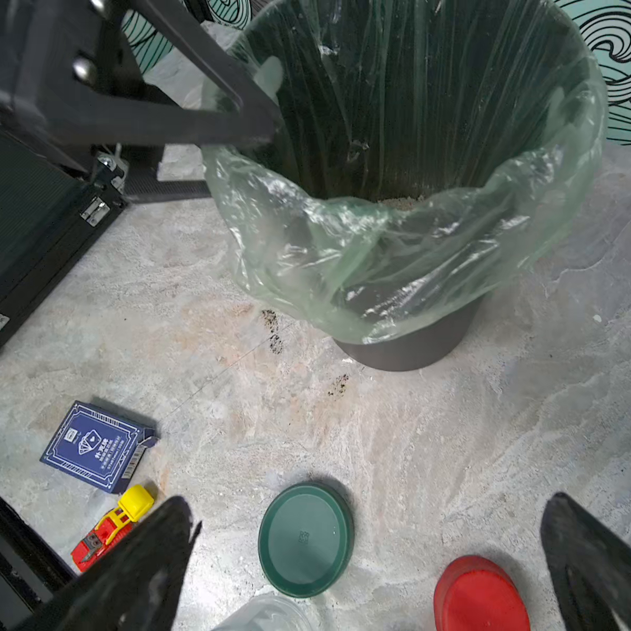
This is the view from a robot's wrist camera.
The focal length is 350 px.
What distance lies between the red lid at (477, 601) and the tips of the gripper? About 25.5 cm.
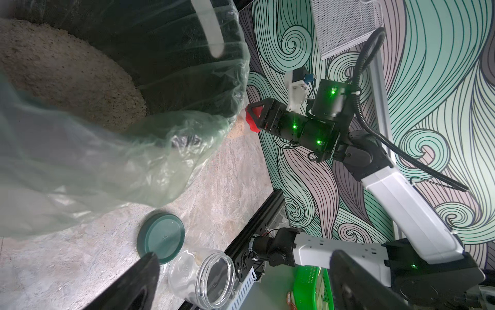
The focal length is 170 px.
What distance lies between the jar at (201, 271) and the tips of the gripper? About 24.4 cm.
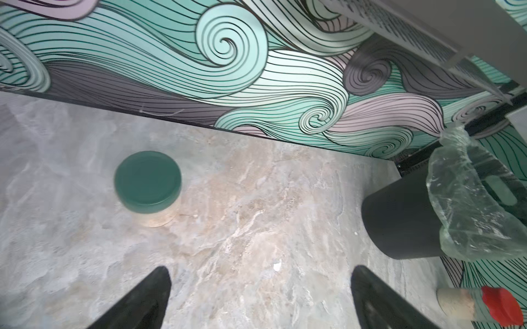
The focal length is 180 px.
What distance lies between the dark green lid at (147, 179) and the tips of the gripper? About 22.3 cm.
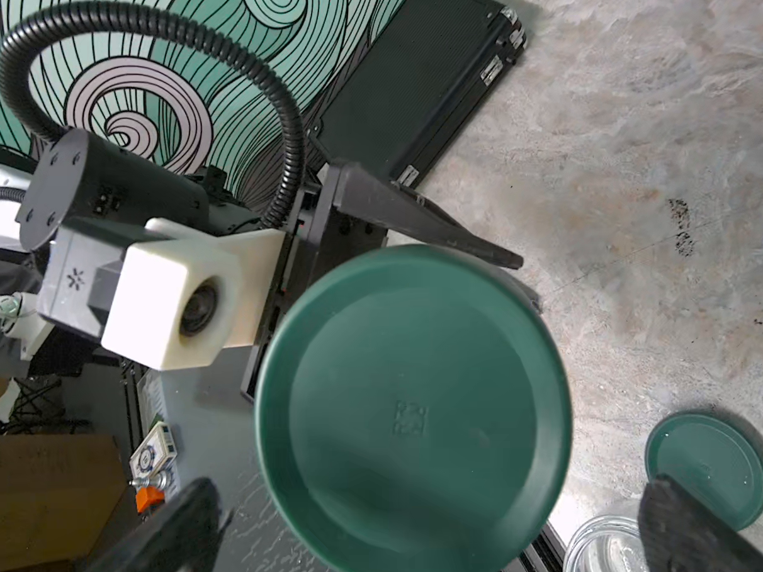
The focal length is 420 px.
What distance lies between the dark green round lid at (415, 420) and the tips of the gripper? About 1.9 cm.
